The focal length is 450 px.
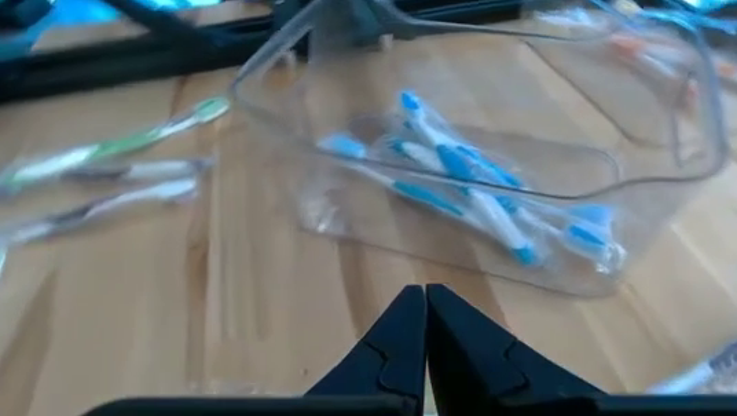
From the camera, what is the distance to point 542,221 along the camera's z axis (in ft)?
0.941

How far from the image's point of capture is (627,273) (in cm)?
26.6

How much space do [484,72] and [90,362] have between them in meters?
0.399

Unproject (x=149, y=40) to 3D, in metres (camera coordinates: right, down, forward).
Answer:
(-0.236, -0.180, 0.495)

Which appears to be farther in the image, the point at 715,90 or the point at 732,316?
the point at 715,90

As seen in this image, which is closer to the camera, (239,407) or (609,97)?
(239,407)

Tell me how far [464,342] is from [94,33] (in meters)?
0.628

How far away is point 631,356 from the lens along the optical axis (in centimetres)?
22.9

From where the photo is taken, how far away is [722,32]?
42.7 centimetres

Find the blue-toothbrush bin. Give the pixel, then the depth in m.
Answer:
(491, 154), 0.354 m

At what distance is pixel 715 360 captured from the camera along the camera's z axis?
0.219m

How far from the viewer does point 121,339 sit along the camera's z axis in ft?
0.875

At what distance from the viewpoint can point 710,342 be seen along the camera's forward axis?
0.229 m

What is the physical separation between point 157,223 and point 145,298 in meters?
0.066

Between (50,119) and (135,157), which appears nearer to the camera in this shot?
(135,157)

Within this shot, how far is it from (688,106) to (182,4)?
60.3 cm

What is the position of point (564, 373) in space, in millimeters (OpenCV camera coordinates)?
(28, 23, 61)

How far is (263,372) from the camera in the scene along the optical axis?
24.4 cm
